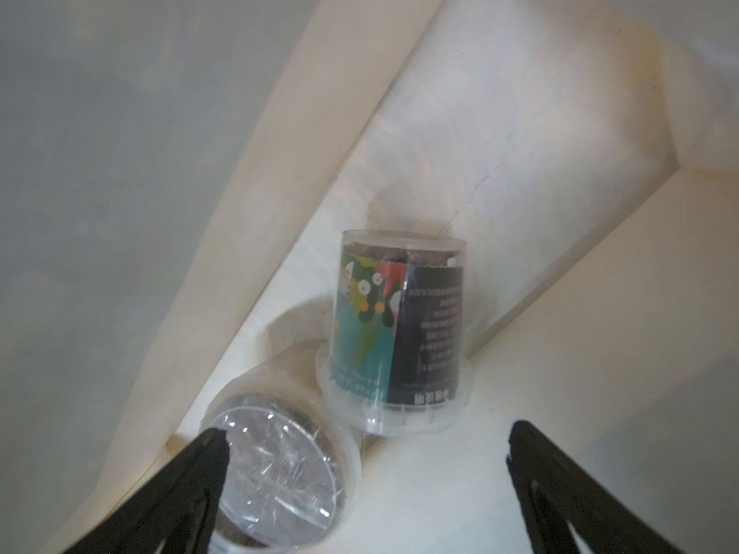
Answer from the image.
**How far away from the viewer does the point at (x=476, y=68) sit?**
13.5 centimetres

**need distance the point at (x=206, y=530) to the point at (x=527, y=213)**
17.0 centimetres

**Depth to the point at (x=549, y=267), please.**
15.7 centimetres

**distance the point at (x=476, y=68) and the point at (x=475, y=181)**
4.6 centimetres

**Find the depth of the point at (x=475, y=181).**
15.2 centimetres

